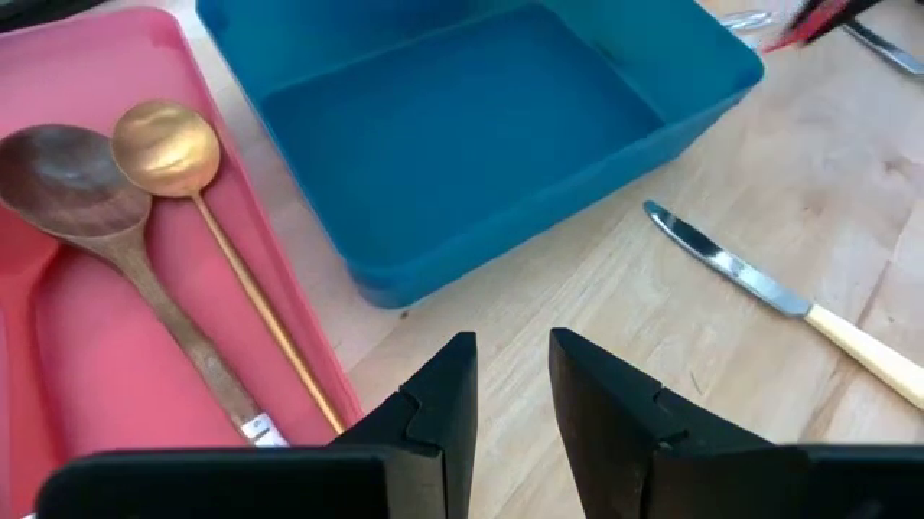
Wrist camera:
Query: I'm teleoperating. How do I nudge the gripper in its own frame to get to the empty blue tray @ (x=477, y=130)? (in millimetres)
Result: left 4 millimeters, up 34 millimeters, forward 215 millimeters
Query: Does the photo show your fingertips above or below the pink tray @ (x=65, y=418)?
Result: above
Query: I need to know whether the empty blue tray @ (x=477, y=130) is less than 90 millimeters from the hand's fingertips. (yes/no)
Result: no
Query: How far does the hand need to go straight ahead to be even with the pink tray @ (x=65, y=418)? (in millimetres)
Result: roughly 68 millimeters
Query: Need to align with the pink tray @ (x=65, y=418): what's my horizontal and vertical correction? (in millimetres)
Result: left 183 millimeters, down 76 millimeters
